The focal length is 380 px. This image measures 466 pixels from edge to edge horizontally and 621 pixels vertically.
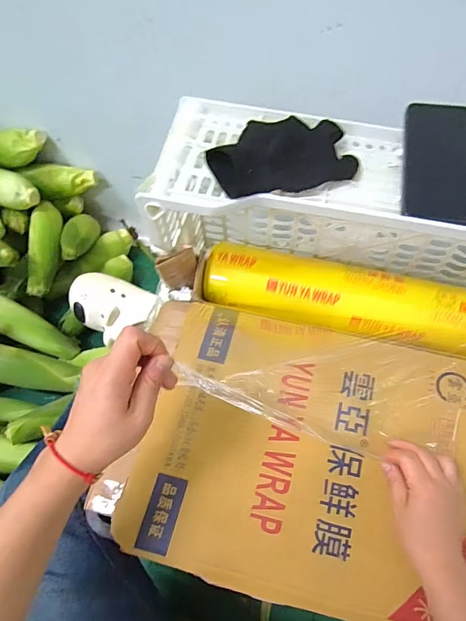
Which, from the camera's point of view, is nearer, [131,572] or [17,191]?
[131,572]

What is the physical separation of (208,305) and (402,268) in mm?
317

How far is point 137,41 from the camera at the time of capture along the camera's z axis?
126.0 centimetres

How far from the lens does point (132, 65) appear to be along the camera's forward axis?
128.2 centimetres

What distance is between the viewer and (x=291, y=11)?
1.214 m

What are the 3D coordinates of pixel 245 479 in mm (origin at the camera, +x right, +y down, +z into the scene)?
(15, 200, 417)

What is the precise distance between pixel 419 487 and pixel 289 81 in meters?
1.204

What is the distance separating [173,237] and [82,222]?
0.424 metres

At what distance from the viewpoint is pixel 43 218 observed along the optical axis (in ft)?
2.802

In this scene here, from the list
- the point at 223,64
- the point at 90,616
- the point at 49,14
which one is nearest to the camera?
the point at 90,616

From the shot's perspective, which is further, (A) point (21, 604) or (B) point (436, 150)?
(B) point (436, 150)

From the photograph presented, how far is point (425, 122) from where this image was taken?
1.509 ft

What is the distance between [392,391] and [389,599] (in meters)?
0.234

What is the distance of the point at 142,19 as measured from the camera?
1.233 meters

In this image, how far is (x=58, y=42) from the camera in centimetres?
119.7

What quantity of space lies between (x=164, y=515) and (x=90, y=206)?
78.3cm

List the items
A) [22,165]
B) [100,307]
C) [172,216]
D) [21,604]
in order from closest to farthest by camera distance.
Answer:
[21,604], [172,216], [100,307], [22,165]

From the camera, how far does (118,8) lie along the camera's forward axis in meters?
1.232

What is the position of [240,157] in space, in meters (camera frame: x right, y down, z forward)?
(0.010, -0.154, 0.447)

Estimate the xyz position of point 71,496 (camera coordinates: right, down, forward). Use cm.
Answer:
(-12.7, 14.8, 28.3)

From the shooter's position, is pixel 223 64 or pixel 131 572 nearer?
pixel 131 572

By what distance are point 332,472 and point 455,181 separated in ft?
1.126

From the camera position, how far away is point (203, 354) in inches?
19.78
